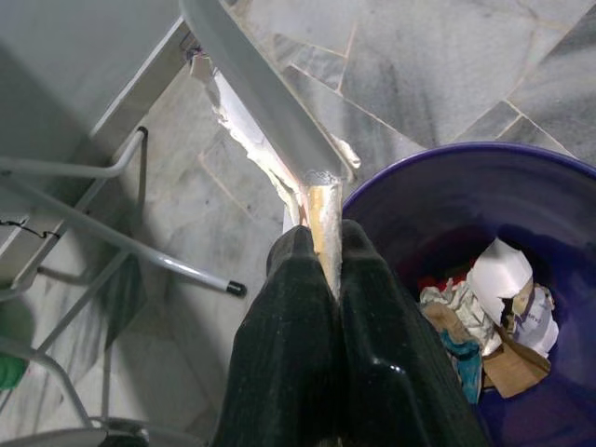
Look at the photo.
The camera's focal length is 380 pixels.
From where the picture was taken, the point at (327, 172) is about 9.1 centimetres away.
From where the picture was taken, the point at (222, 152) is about 96.3 centimetres away.
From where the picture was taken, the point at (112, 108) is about 107.7 centimetres away.
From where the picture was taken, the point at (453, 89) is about 71.5 centimetres away.
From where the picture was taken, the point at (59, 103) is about 98.4 centimetres away.
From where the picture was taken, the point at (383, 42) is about 80.7 centimetres away.
